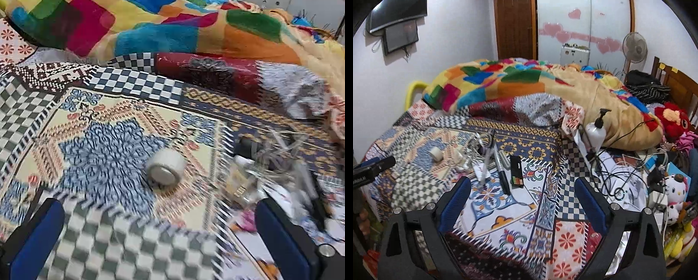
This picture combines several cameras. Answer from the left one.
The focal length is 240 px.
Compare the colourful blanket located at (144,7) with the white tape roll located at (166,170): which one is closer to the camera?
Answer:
the white tape roll
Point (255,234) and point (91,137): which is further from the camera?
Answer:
point (91,137)
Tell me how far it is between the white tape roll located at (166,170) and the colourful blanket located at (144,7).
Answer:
approx. 48.1 cm
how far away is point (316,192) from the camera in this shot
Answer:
approx. 26.1 cm
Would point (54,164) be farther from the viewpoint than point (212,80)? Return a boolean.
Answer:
false
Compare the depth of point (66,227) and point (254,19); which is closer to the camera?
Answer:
point (66,227)
